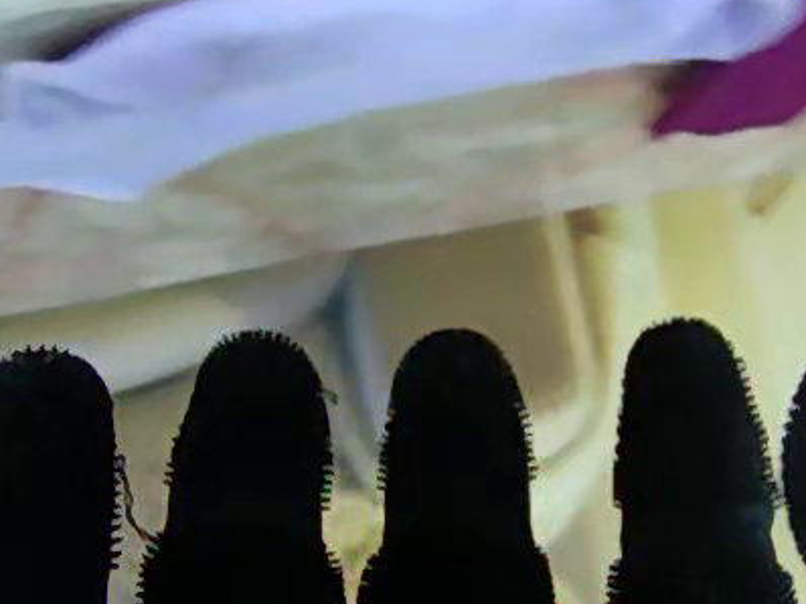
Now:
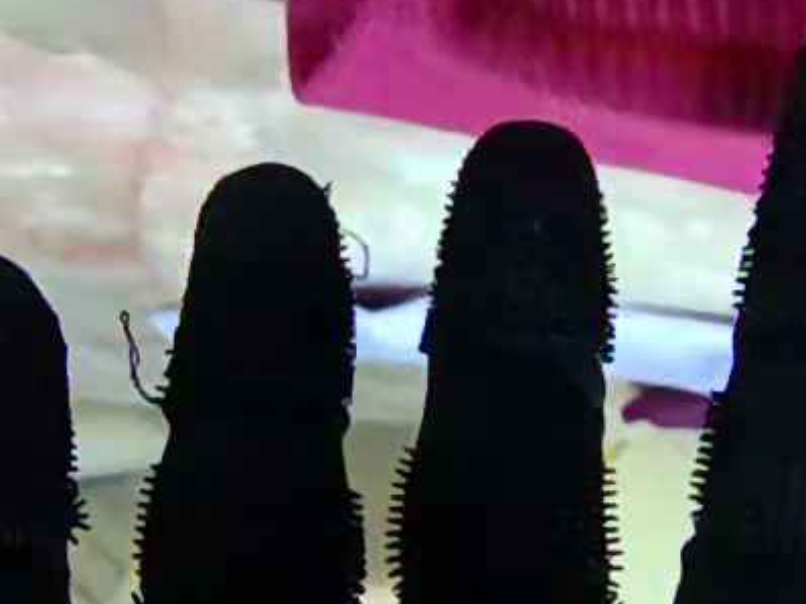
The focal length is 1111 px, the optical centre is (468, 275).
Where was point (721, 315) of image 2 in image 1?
out of view
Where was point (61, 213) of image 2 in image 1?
out of view
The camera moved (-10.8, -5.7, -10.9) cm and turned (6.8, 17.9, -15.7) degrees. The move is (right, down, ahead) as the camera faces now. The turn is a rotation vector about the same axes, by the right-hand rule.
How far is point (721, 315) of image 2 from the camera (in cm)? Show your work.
Same point in image 1: out of view, so can't triangulate
Estimated depth ≈ 32.6 cm
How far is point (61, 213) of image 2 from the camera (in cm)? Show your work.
Same point in image 1: out of view, so can't triangulate
Estimated depth ≈ 26.1 cm
